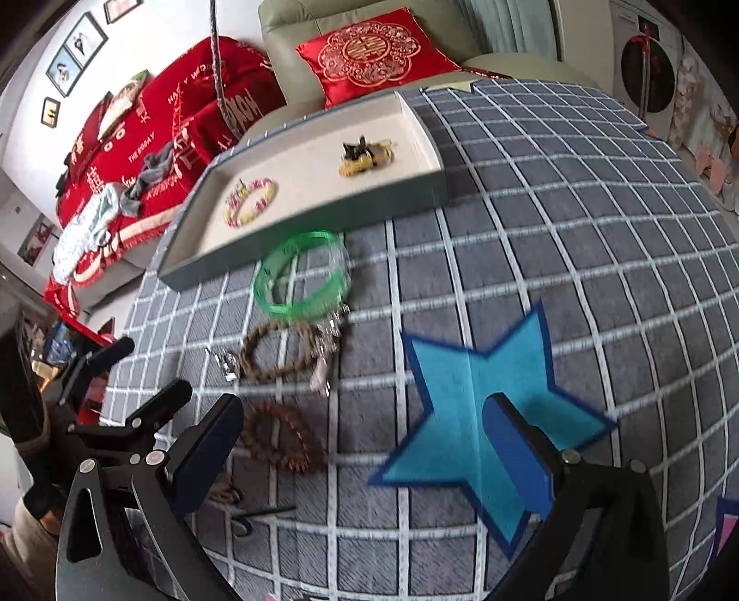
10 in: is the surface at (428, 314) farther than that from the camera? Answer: No.
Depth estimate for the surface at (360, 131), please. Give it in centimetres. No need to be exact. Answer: About 30 cm from the camera.
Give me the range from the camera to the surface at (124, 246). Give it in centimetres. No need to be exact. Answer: 103 cm, roughly.
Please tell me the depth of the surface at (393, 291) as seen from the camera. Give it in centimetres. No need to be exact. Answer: Somewhere near 18 cm.
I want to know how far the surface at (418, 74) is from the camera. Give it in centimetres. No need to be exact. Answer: Roughly 57 cm.
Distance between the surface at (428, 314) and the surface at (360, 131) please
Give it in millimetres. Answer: The distance is about 265 mm.
